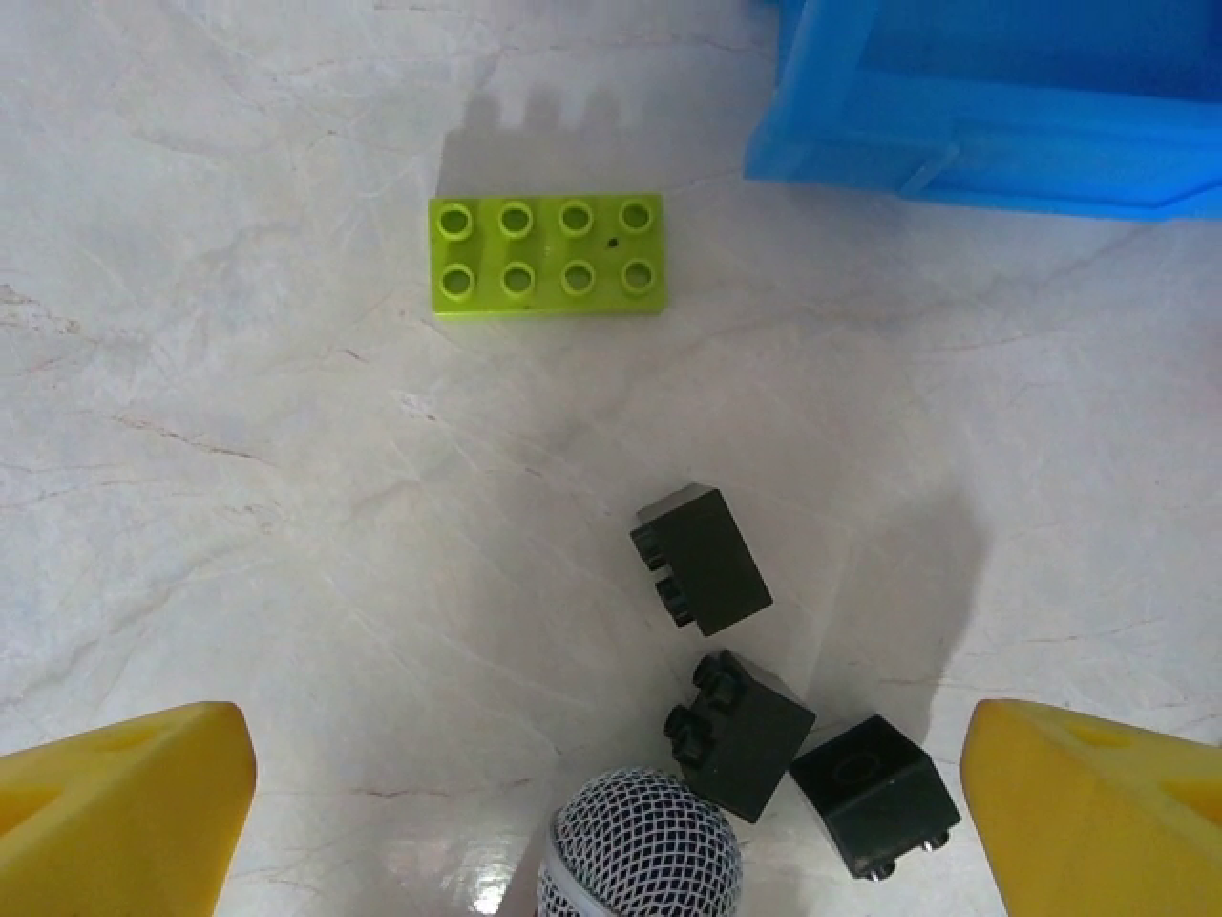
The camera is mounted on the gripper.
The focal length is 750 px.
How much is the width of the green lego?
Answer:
Edge to edge, the green lego spans 32 millimeters.
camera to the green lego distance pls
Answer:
In camera coordinates, the green lego has a depth of 202 millimeters.
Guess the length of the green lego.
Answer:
The actual length of the green lego is close to 62 millimeters.
